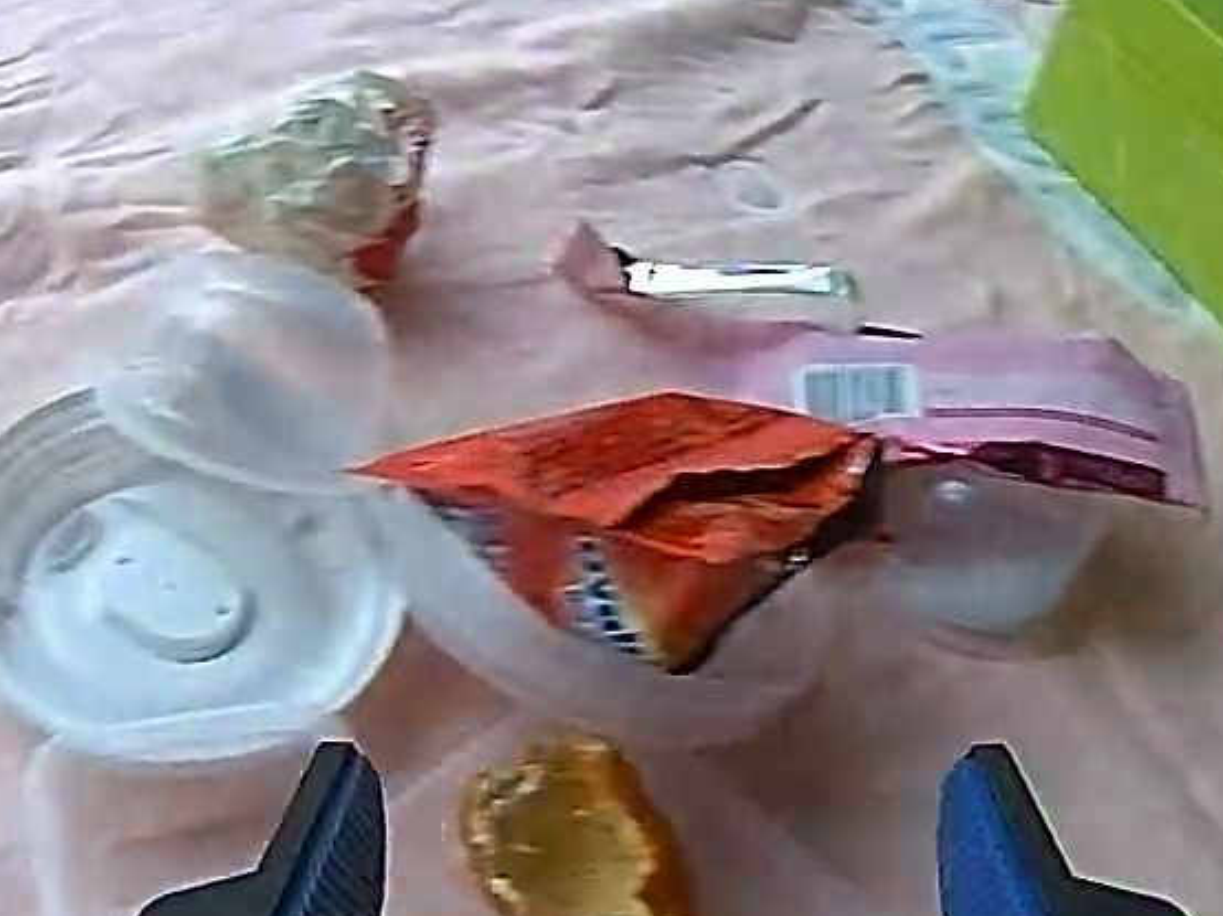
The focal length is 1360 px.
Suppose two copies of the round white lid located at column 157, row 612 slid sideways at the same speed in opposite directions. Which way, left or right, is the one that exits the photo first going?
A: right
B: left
B
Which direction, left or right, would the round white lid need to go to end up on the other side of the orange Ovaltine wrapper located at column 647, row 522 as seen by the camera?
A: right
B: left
A
